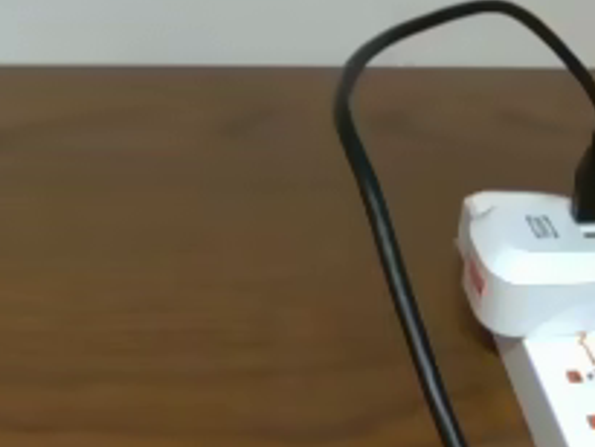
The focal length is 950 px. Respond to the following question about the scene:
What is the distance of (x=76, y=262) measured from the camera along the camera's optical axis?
0.418 metres

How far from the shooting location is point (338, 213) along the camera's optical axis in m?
0.459

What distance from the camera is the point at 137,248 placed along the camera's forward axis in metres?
0.428

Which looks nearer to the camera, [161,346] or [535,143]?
[161,346]

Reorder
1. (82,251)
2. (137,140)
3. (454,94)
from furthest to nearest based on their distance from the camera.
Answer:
(454,94)
(137,140)
(82,251)

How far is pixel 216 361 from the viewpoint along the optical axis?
1.200 ft

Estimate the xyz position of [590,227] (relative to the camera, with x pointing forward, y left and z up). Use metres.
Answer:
(0.350, -0.109, -0.001)

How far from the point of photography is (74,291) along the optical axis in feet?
1.318

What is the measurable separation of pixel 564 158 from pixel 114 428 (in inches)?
11.62

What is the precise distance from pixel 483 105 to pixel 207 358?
279 millimetres

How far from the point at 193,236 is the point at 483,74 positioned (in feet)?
0.861

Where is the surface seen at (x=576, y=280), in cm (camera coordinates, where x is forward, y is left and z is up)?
(34.0, -10.0, -2.0)

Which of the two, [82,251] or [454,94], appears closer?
[82,251]

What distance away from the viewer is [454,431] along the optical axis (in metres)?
0.294

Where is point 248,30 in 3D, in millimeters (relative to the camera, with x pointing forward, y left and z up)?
(609, 32, 125)

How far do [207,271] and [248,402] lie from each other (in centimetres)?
8.4

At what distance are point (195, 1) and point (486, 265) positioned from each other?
326 mm

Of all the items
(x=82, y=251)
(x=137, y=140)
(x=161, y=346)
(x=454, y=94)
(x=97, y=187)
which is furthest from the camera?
(x=454, y=94)

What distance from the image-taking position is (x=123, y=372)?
358mm

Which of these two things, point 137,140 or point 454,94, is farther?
point 454,94

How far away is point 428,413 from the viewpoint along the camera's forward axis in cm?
34.5

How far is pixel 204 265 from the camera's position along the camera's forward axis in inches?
16.46

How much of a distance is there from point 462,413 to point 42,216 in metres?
0.223
